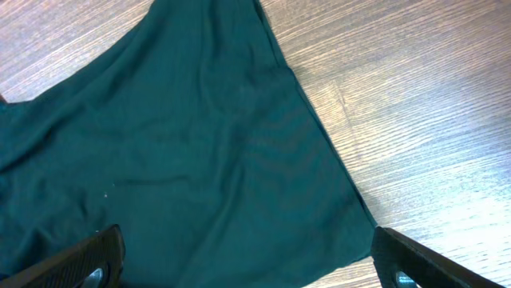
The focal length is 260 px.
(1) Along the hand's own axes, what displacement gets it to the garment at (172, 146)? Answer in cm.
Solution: It's 10.1 centimetres to the left, 6.7 centimetres down and 21.9 centimetres forward.
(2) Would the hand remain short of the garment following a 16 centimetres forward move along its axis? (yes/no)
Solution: Yes
